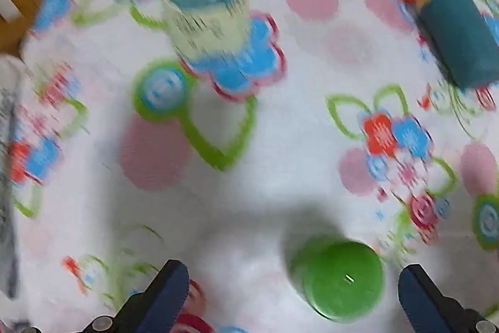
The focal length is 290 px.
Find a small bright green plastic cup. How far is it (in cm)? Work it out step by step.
Position in the image: (337, 275)
Endpoints: (311, 306), (367, 246)
Size in pixels = sqrt((367 - 311)^2 + (306 - 246)^2) = 82 px
True size ≈ 4.8 cm
Depth = focal length * true size / size in pixels = 290 * 4.8 / 82 = 17.0 cm
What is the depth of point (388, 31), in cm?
25.3
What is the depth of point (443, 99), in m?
0.250
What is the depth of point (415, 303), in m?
0.096
